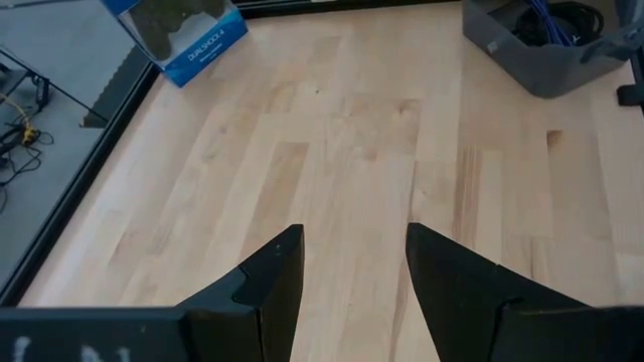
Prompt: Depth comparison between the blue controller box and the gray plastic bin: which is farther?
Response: The more distant is the blue controller box.

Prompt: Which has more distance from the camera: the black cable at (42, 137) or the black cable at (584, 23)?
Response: The black cable at (42, 137) is deeper.

